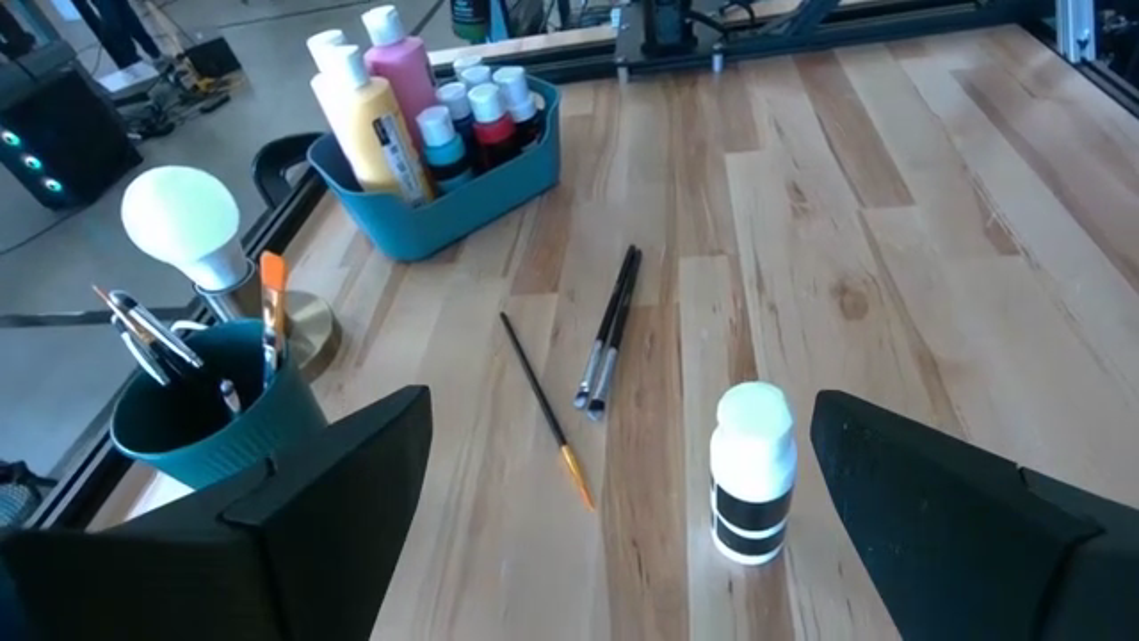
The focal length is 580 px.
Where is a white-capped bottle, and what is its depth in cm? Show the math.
Position in the image: (753, 437)
Opposite edges: (712, 472), (794, 472)
Size in the image = 794 - 712 = 82 px
True size ~ 3.1 cm
Distance = focal length * true size / size in the image = 580 * 3.1 / 82 = 21.9 cm
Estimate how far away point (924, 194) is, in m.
0.433
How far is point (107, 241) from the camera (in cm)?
252.2
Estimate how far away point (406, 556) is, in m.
0.300
